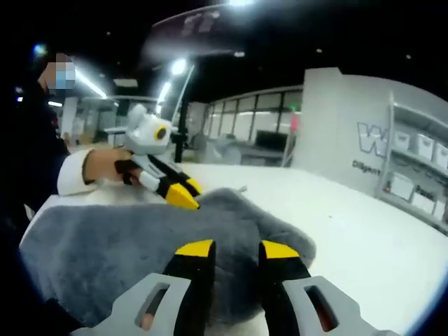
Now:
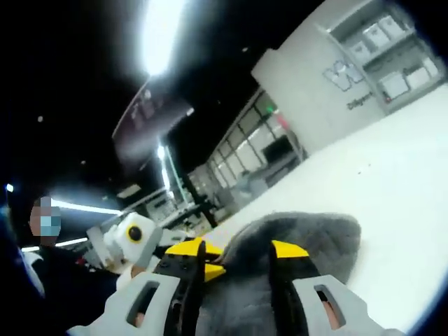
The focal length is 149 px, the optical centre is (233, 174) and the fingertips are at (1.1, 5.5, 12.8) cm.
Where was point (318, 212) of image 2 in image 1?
[286, 221]
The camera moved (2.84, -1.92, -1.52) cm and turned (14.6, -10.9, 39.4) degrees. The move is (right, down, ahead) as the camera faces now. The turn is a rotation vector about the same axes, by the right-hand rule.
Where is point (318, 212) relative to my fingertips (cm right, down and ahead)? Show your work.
Same point in image 1: (286, 221)
Lens distortion: too large to triangulate
Estimated depth ≈ 23.3 cm
Right of the camera ≈ 15.6 cm
Down from the camera ≈ 7.0 cm
Offset = (right, down, depth) - fingertips = (15.6, 7.0, 23.3) - (1.1, 5.5, 12.8) = (14.5, 1.5, 10.5) cm
Between the fingers? no
